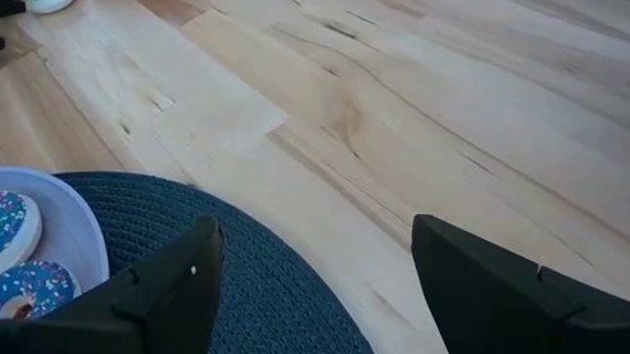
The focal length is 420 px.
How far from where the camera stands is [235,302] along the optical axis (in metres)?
0.186

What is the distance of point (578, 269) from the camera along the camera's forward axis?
0.603ft

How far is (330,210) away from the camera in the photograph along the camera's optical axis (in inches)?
8.34

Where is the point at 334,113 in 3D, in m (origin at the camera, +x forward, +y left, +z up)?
(0.250, -0.011, 0.038)

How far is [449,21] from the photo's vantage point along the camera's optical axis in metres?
0.289

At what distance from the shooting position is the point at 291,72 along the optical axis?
277mm

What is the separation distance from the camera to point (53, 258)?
203 mm

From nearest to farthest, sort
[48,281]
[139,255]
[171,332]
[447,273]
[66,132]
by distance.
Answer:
[171,332]
[447,273]
[48,281]
[139,255]
[66,132]

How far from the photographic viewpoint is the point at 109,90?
0.288 m

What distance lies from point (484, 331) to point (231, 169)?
0.576ft

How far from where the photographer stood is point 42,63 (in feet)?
1.049

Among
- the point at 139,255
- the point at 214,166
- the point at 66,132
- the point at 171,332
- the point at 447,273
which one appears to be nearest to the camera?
the point at 171,332

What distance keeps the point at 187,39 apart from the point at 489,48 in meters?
0.215

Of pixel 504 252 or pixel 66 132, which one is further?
pixel 66 132

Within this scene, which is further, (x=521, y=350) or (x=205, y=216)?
(x=205, y=216)

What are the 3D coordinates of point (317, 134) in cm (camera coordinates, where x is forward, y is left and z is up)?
(24.3, -0.1, 2.5)

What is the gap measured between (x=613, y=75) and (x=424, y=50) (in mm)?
104

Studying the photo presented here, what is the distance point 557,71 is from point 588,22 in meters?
0.053

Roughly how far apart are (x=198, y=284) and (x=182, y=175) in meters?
0.163

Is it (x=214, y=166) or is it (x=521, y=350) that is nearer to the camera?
(x=521, y=350)

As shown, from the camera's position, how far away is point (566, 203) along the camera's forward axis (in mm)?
202

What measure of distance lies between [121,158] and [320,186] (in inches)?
4.95

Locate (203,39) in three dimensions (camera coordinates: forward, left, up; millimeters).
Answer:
(312, 86, 106)
